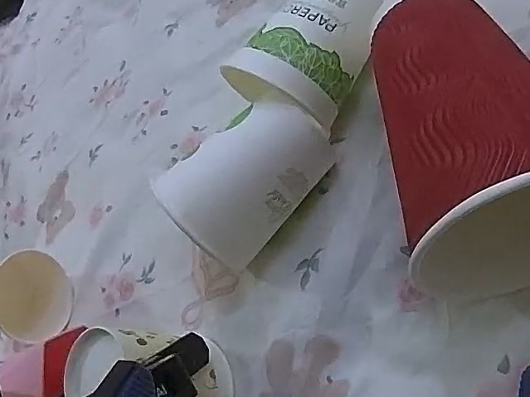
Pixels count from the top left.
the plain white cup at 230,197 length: 8.1 centimeters
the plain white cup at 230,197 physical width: 5.5 centimeters
